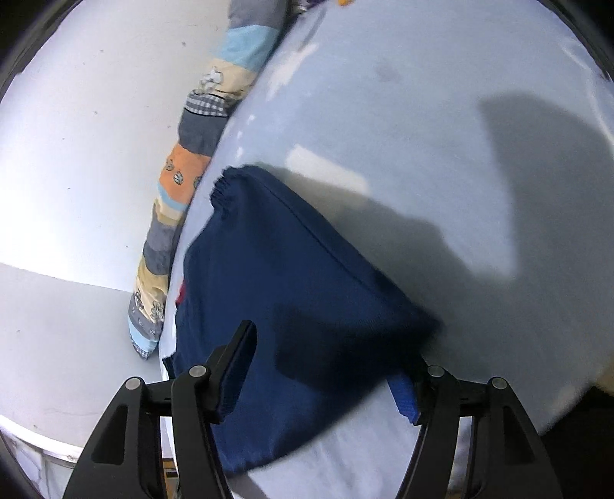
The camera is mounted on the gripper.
- What's the distance from my viewpoint to pixel column 292, row 415, in millimetres?
= 125
- Where in the image can you see the garment?
= column 291, row 291
- Can you tell how far pixel column 442, row 285 is from the camera, in millimetres?
= 86
